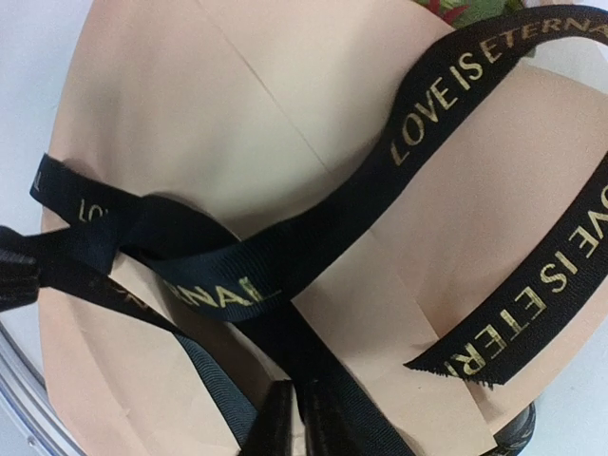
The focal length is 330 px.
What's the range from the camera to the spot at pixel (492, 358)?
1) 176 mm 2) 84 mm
2
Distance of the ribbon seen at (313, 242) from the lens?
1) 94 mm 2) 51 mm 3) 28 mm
1
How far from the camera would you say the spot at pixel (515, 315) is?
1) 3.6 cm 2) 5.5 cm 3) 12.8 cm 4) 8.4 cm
4
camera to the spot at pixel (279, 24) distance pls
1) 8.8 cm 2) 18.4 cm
1
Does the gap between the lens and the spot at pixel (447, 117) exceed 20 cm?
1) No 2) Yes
1
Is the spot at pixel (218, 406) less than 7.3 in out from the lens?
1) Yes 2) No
1
